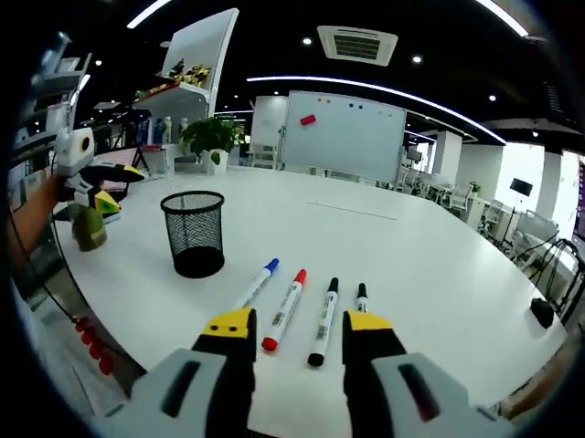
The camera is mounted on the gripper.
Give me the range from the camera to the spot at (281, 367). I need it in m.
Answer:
0.132 m
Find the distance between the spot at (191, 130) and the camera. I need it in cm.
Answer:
80.9 cm
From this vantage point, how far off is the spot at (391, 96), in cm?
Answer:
386.5 cm
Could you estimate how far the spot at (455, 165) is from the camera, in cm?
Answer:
473.4 cm
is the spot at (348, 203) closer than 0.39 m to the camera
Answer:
no
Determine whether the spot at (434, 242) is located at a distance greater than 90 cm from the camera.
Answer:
no
